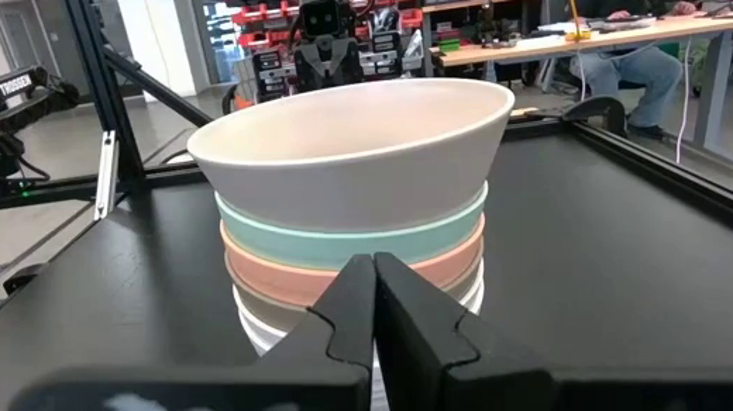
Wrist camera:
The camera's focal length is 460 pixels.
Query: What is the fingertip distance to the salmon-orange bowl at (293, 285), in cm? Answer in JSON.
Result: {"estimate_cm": 11.1}
